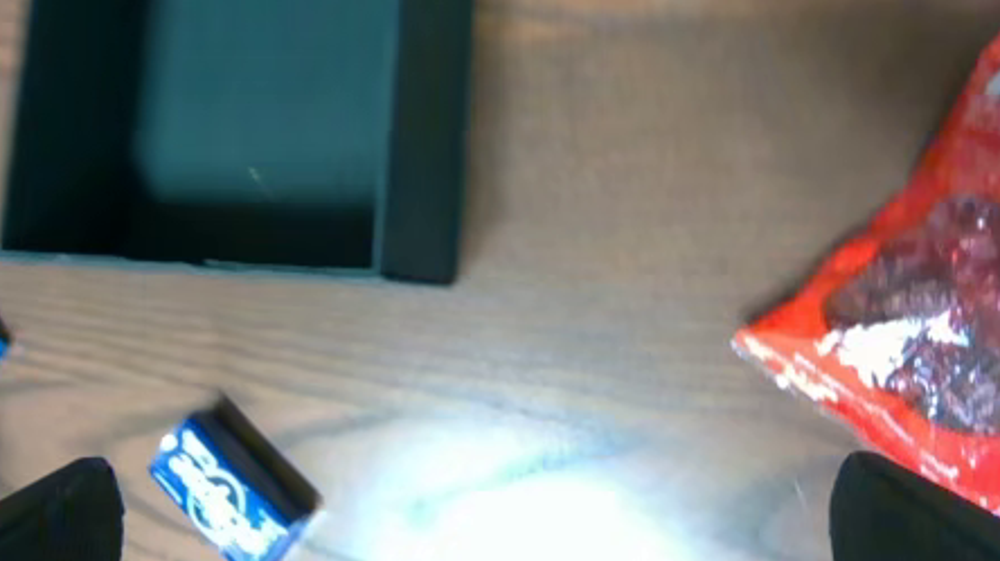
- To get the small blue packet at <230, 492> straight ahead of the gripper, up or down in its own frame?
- Down.
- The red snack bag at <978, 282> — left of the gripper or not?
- No.
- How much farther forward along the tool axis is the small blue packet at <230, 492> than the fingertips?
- 18.9 cm.
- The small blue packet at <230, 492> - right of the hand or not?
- No.
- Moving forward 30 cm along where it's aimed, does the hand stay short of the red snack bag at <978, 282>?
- No.
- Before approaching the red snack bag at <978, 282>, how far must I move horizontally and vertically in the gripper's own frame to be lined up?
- Right: 17.6 cm, down: 4.4 cm.
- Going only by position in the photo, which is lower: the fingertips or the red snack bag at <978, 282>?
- The fingertips.
